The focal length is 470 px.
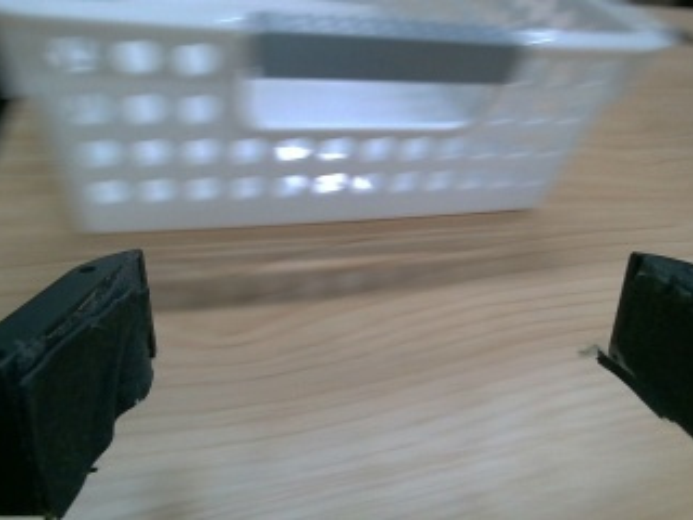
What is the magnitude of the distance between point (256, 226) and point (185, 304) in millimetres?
44

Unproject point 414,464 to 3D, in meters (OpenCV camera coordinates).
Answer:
(0.019, 0.056, 0.129)

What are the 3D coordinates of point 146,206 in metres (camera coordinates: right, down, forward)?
(-0.069, -0.018, 0.160)

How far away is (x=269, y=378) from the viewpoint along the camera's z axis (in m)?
0.139

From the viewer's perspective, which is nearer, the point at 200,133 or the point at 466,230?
the point at 200,133

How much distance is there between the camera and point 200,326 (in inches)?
5.80

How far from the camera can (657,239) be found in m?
0.220

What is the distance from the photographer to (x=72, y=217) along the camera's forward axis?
0.560ft

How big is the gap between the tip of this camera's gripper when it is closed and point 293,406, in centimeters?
4.6

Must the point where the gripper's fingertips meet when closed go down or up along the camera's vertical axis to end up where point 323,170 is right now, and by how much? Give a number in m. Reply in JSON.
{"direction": "up", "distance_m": 0.039}

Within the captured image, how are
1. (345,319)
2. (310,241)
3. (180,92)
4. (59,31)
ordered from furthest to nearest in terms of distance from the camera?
1. (310,241)
2. (345,319)
3. (180,92)
4. (59,31)

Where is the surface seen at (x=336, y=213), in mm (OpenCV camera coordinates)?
(-4, -18, 186)

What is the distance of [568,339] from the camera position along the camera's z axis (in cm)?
16.9

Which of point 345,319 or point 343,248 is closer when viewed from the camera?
point 345,319

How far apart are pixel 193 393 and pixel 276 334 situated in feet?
0.101

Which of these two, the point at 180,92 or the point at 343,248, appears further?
the point at 343,248

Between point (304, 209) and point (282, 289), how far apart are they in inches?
1.36

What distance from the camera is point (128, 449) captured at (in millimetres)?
119

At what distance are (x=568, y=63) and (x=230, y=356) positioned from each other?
0.469 feet

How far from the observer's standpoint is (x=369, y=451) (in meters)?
0.129

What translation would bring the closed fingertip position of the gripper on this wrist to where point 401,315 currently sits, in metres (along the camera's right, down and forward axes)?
(0.013, 0.012, 0.050)

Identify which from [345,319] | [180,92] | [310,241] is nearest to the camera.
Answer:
[180,92]

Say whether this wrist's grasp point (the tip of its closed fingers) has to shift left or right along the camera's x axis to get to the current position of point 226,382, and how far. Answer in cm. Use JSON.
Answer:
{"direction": "left", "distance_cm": 4.2}

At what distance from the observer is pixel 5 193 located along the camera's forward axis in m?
0.173

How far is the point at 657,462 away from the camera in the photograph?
5.55 inches

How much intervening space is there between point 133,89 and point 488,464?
0.143 m

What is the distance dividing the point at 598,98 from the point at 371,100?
123mm
